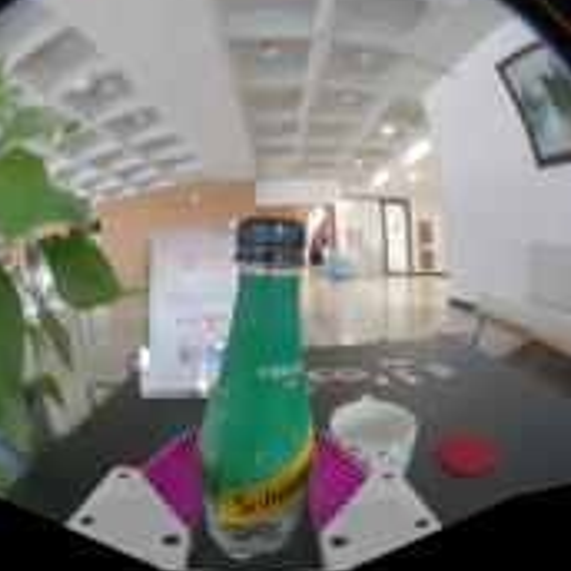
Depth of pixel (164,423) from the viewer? Approx. 0.4 m
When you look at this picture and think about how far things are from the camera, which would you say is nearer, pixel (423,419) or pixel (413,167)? Pixel (423,419)
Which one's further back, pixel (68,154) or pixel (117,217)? Pixel (117,217)
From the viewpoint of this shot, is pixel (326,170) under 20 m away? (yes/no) Yes
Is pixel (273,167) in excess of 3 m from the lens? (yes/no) Yes
